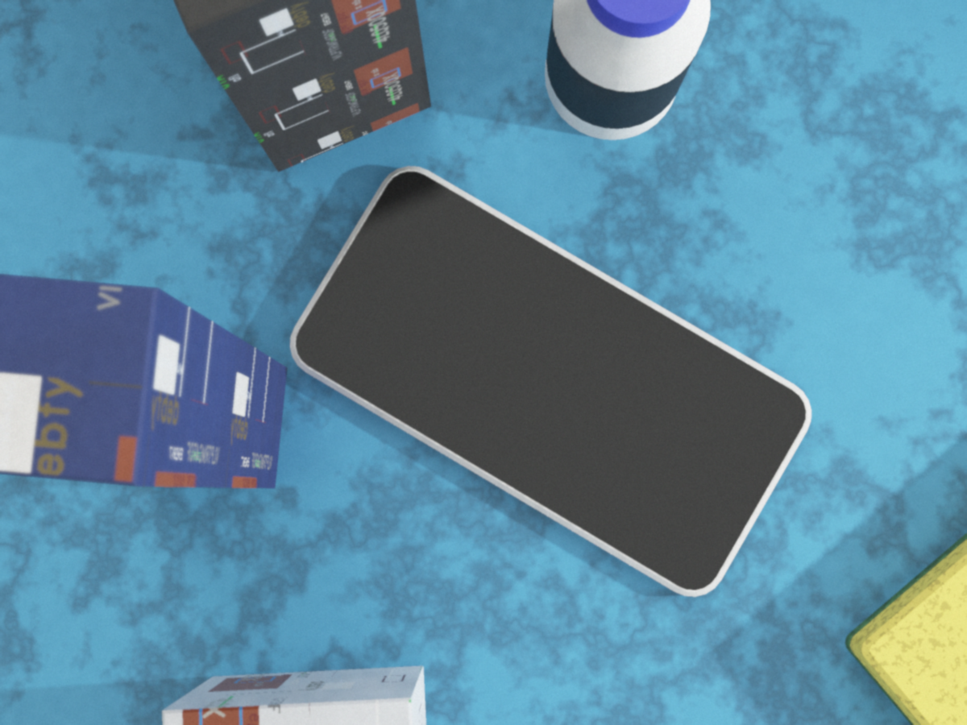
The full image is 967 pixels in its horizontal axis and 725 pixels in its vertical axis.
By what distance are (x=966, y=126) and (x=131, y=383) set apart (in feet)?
1.035

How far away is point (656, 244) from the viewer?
0.492 m

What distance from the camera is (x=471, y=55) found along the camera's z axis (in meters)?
0.498

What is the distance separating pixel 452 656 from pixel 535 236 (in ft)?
0.453

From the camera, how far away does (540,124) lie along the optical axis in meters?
0.496

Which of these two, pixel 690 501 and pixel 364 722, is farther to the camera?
pixel 690 501

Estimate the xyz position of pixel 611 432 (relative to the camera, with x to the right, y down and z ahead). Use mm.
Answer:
(41, 23, 479)

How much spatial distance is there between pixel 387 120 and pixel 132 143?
3.36 inches

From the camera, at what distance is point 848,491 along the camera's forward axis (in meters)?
0.485

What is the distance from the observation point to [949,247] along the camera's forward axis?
49.2cm

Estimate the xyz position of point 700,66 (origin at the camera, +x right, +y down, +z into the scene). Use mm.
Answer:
(72, -98, 498)

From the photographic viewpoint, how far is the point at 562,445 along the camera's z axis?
1.570 ft

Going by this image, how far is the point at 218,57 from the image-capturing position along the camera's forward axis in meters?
0.368

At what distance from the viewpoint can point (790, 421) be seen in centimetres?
47.9

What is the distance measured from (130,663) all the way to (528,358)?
16.1 cm

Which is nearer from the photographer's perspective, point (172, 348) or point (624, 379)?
point (172, 348)

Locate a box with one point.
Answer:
[131, 390]

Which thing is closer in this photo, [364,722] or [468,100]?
[364,722]
